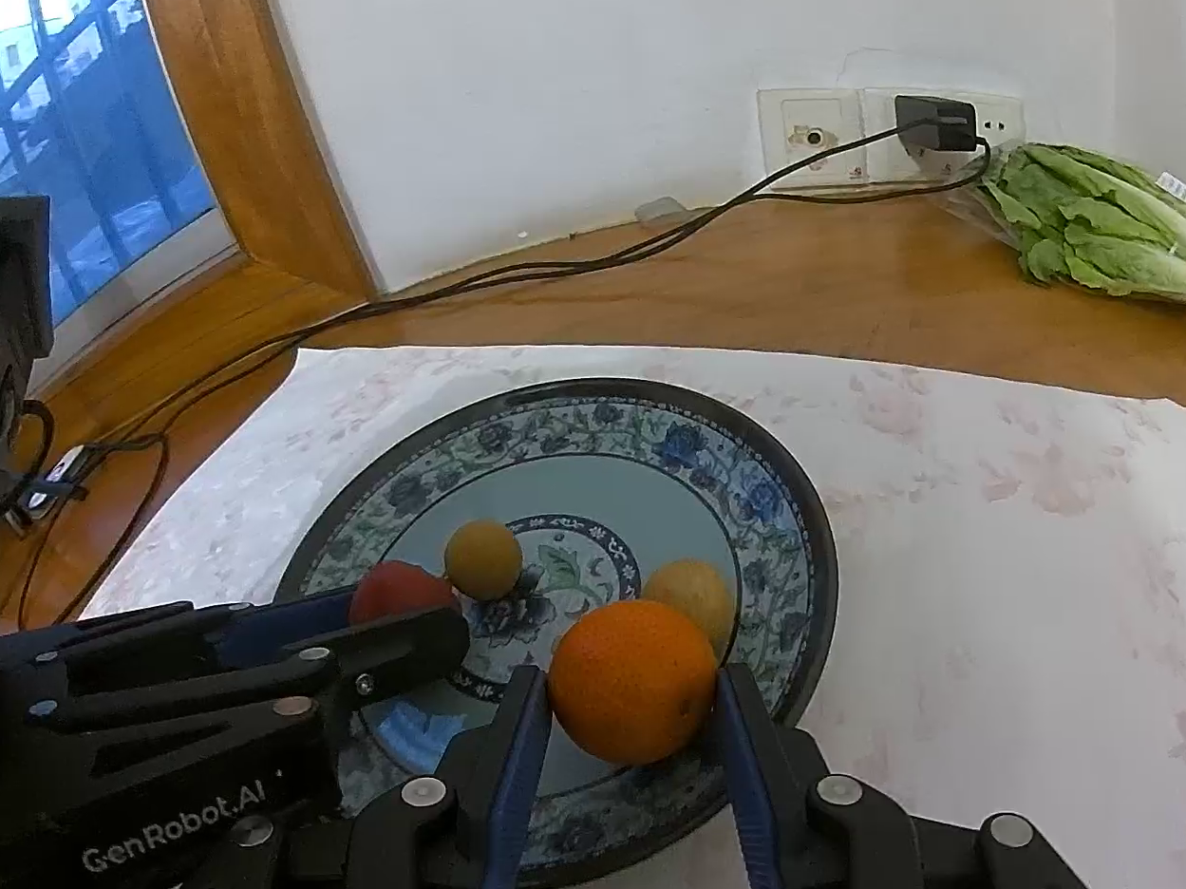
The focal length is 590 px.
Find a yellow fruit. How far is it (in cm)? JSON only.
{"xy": [689, 584], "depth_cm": 14.1}
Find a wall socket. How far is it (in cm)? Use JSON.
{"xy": [800, 122], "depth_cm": 36.6}
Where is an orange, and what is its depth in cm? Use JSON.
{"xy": [631, 674], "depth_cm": 11.0}
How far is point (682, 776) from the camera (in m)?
0.122
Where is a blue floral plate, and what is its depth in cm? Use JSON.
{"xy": [611, 478], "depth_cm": 19.9}
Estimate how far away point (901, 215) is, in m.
0.354
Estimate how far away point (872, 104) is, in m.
0.352
